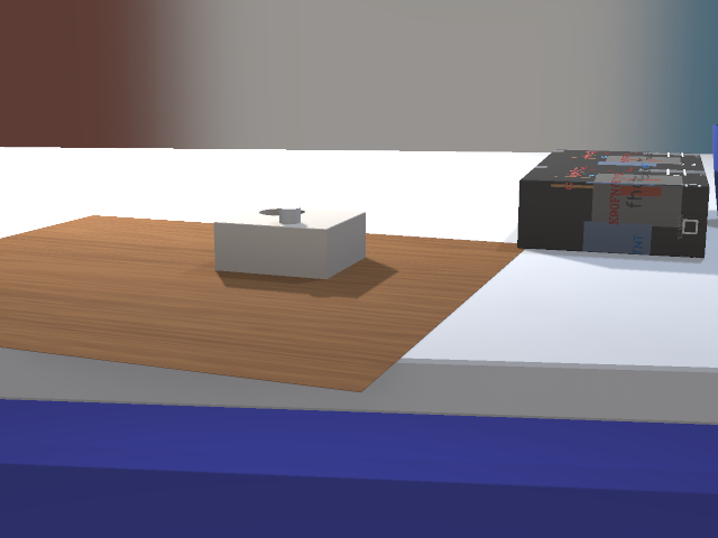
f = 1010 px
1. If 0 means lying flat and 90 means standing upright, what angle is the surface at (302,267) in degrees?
90 deg.
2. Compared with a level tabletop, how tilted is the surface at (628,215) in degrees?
90 deg.
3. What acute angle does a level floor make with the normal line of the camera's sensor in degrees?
12 deg.
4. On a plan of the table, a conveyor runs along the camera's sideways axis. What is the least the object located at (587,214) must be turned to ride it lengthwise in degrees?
73 deg.
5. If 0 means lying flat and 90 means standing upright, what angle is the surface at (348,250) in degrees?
90 deg.
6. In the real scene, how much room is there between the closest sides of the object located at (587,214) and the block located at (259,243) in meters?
0.12 metres.
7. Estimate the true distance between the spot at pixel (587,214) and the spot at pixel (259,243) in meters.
0.26 metres.
